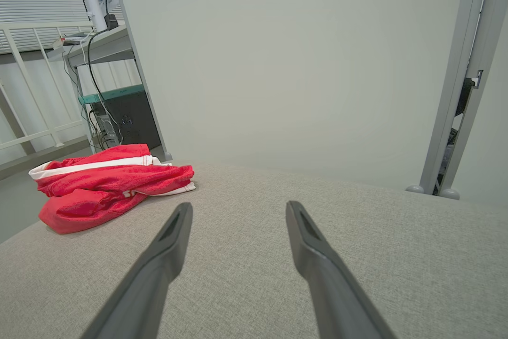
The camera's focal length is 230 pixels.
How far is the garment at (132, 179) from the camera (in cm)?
36.6
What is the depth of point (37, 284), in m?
0.280
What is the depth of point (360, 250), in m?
0.239
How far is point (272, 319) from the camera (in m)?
0.191
